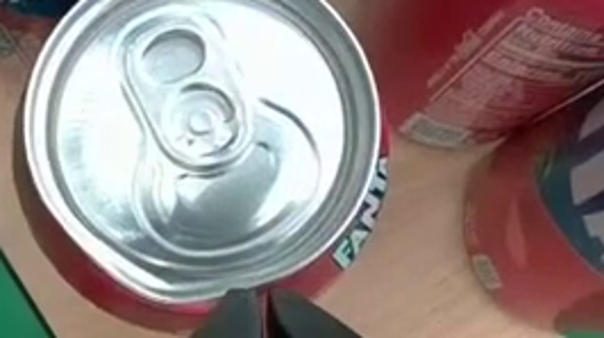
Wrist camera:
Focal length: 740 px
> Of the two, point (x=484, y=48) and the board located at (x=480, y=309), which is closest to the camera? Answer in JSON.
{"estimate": "point (x=484, y=48)"}
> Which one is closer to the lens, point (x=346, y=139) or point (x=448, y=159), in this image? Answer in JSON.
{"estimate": "point (x=346, y=139)"}
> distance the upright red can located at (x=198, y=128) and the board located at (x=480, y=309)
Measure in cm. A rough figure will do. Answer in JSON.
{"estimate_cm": 15}
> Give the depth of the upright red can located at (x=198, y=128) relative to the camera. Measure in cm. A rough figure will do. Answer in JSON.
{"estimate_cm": 11}
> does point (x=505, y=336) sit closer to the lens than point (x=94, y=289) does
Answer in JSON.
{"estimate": false}
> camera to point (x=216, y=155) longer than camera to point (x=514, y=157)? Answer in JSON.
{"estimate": false}
